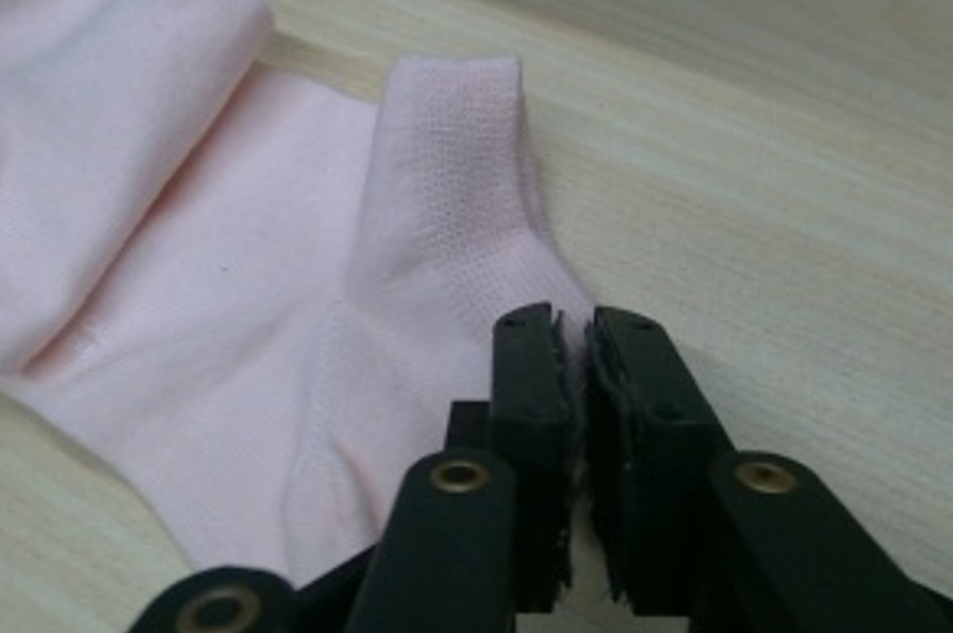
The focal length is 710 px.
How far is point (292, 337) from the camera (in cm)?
10.3
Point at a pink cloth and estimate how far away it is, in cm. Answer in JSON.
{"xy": [217, 252], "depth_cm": 11.6}
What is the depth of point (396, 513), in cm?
6.2
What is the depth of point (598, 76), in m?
0.14
